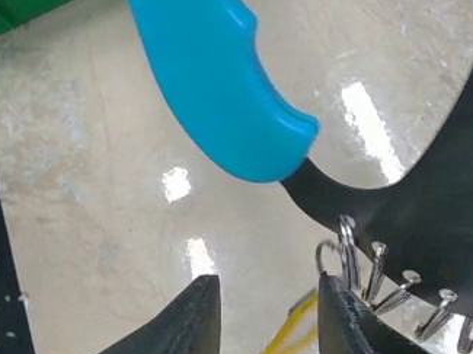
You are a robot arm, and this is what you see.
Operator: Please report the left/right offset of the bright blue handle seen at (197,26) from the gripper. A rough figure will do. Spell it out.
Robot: Left: thirteen millimetres
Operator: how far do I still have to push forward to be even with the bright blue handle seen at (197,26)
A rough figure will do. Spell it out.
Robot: Eighteen millimetres
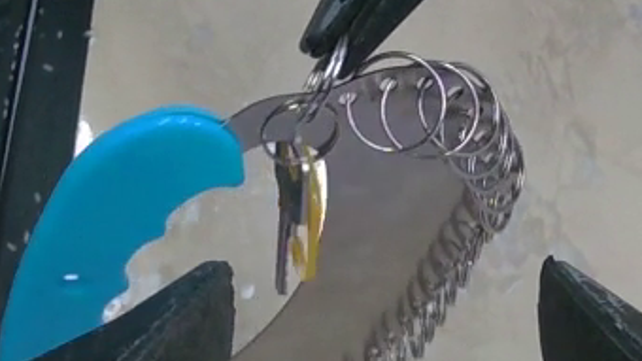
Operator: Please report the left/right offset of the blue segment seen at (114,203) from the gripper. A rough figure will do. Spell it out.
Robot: Left: fifty-nine millimetres
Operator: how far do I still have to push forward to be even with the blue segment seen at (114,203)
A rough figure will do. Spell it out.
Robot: Twenty millimetres
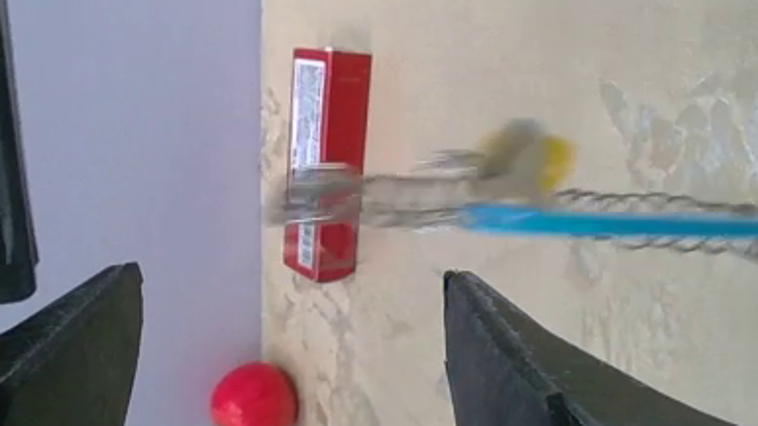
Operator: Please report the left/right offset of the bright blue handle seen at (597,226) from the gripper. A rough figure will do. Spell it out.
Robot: Right: one hundred seventy-two millimetres
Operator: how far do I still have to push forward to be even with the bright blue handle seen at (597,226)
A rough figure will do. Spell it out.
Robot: One hundred ninety-seven millimetres
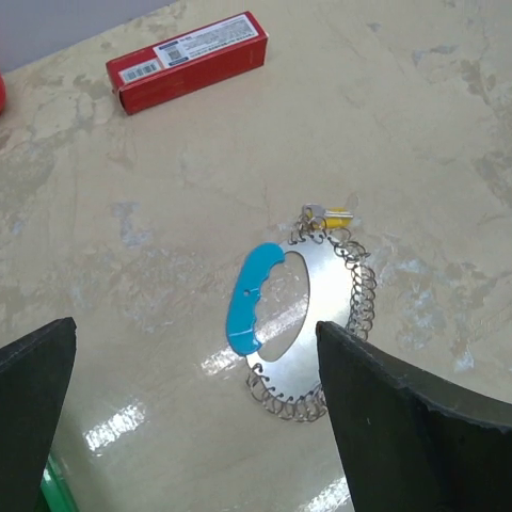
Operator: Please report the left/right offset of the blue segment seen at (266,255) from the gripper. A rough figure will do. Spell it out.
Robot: Right: fifty-nine millimetres
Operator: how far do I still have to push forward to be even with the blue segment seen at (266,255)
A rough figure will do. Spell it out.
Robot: Two hundred four millimetres
